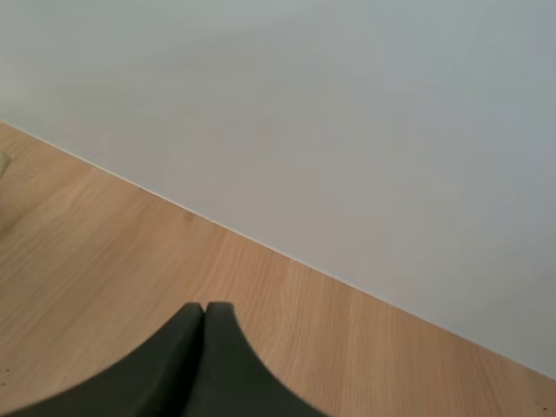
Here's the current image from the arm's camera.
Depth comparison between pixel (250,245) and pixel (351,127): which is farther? pixel (250,245)
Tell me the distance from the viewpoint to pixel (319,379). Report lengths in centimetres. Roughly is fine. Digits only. 39
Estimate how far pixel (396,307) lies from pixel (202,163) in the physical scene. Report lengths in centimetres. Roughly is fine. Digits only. 29
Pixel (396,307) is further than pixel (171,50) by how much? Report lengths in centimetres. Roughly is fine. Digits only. 11
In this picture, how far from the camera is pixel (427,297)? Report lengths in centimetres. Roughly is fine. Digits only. 50
